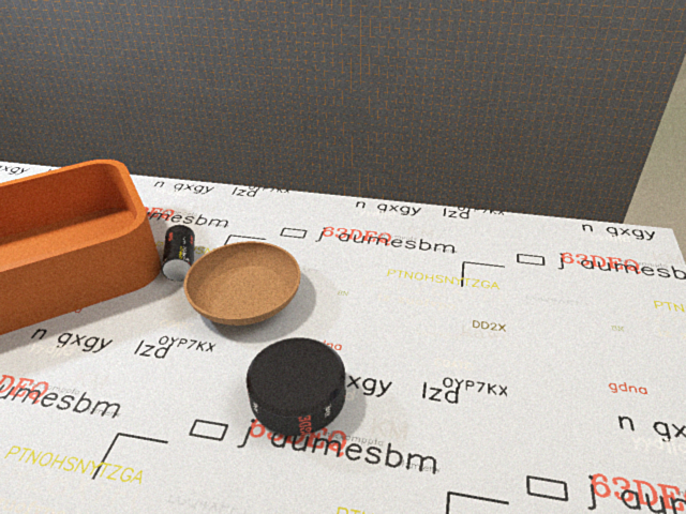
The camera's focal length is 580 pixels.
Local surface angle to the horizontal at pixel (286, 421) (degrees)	88
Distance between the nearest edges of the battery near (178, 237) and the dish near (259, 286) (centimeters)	0.7
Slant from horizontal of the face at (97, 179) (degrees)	90
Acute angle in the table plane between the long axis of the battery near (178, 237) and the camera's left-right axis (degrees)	81
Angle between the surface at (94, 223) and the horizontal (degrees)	0
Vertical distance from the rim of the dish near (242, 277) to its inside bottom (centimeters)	2.2
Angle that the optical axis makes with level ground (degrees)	40
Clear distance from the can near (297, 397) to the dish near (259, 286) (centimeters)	4.1
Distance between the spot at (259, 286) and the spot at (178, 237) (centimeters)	11.0
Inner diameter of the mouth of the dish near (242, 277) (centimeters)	11.4
